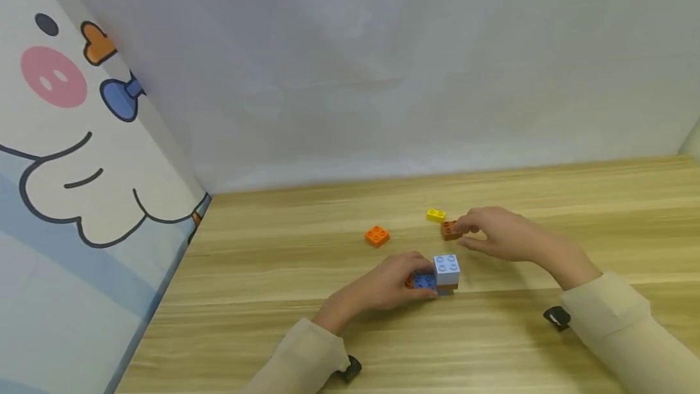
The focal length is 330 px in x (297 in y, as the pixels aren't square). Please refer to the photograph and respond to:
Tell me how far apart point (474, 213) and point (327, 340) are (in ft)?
0.91

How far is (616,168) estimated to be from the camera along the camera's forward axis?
0.57 meters

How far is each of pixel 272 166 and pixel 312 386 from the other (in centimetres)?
46.1

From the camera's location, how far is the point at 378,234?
0.58 meters

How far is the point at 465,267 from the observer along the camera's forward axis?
540 mm

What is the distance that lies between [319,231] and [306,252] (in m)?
0.05

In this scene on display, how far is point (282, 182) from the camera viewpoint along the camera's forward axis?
0.72 metres

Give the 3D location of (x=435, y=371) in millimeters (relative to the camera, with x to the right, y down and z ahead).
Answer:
(109, 248, 415)

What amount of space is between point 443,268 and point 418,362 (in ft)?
0.46

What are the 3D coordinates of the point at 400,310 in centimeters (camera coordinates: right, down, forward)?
(7.8, 19.3, 50.1)

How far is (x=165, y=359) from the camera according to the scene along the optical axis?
0.49 meters

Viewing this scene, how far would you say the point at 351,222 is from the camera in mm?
633

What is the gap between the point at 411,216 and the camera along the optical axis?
619 millimetres

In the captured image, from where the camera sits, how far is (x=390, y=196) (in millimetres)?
656

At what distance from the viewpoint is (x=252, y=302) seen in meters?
0.54

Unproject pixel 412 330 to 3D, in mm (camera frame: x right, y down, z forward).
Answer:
(89, 213, 467)

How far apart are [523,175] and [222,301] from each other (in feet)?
1.94
